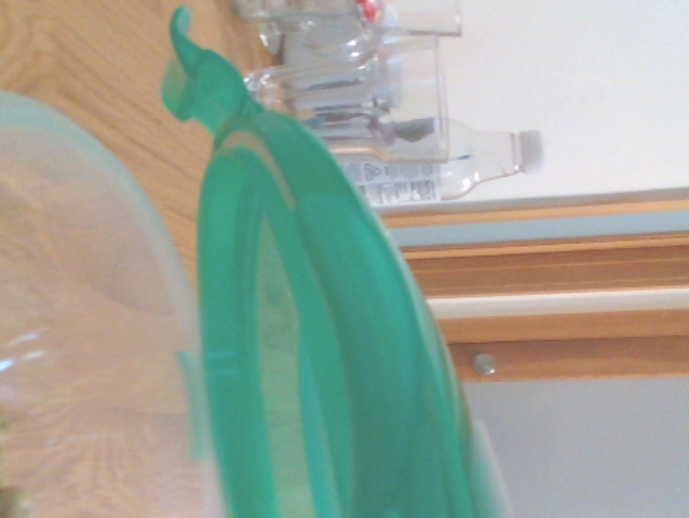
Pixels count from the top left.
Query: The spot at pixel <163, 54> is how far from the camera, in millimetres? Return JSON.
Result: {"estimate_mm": 452}
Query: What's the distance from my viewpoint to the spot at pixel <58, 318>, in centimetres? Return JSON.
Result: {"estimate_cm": 35.1}
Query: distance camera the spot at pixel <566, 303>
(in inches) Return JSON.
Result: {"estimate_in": 83.4}
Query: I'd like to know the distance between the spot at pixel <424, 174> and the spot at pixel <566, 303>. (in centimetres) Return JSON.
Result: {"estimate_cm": 151.6}
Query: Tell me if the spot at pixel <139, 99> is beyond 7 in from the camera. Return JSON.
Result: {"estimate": true}
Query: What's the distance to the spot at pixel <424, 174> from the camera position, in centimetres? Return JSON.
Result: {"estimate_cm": 68.6}
